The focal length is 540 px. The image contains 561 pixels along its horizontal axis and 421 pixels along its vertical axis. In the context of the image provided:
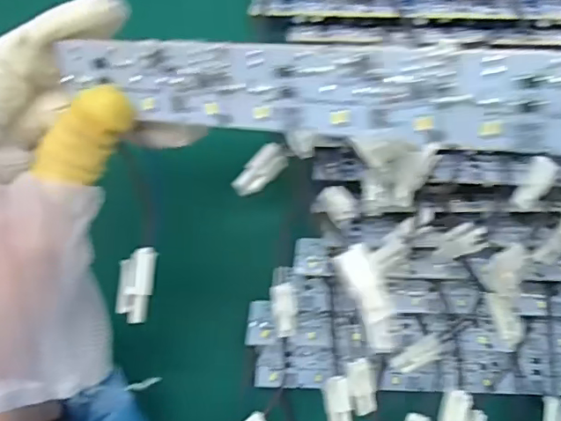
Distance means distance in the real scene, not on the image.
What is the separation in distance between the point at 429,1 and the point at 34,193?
0.21 metres

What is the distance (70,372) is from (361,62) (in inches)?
5.73

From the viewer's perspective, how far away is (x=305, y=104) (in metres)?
0.15

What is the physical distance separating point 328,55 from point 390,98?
20 millimetres

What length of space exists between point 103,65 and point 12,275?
72 millimetres

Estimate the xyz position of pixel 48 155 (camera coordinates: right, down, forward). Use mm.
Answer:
(-74, -18, 183)

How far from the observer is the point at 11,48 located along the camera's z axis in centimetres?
18.0

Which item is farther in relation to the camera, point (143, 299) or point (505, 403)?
point (505, 403)

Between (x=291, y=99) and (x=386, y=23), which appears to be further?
(x=386, y=23)

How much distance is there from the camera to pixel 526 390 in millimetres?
263

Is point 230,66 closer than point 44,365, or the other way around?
point 230,66

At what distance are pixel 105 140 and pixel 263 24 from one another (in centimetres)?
13.9

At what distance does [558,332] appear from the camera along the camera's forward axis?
0.858ft

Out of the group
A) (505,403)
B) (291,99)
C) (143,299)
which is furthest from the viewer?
(505,403)

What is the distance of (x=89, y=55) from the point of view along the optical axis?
0.18 metres

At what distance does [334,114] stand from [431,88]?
0.03 meters

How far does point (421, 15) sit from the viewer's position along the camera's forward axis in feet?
0.90

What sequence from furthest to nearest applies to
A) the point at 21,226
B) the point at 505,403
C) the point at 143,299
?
the point at 505,403, the point at 143,299, the point at 21,226

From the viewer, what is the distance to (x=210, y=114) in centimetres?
16.8

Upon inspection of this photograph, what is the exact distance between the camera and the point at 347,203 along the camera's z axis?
0.22 meters

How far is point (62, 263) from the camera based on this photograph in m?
0.18

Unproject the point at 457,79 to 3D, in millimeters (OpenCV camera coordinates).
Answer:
(44, -32, 128)

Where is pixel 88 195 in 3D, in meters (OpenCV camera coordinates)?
(-0.063, -0.005, 0.188)
